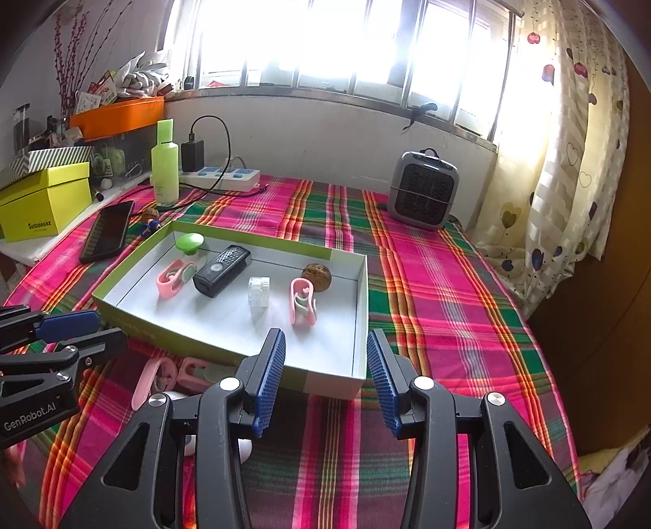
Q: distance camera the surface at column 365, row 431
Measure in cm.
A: about 15.2cm
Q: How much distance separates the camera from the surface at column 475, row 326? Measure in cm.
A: about 25.3cm
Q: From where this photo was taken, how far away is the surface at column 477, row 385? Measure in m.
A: about 0.188m
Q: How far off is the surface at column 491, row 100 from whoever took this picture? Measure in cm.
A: about 46.5cm
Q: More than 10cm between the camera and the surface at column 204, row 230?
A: yes
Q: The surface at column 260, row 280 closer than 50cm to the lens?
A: yes
